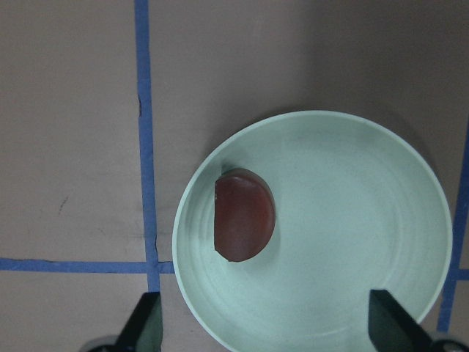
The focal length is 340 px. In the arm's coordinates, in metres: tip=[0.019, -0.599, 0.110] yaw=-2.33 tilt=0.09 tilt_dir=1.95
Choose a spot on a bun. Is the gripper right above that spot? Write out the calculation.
Bun: pixel (243, 214)
Going straight down, the gripper lands at: (258, 242)
Error right in the image: about -0.010 m
Error up in the image: about 0.021 m
Image right, in the arm's axes = (cos(yaw), sin(yaw)) = (cos(-2.33), sin(-2.33)) = (-0.688, -0.725)
Image up, in the arm's axes = (-sin(yaw), cos(yaw)) = (0.725, -0.688)
Move = error right * image right + error up * image up = -0.010 * (-0.688, -0.725) + 0.021 * (0.725, -0.688) = (0.022, -0.007) m
Goal = tip + move = (0.019, -0.599) + (0.022, -0.007) = (0.041, -0.606) m
Length of the move = sqrt(0.022^2 + (-0.007)^2) = 0.023 m
Lined up (within 0.02 m)? 0.023 >= 0.02, so no
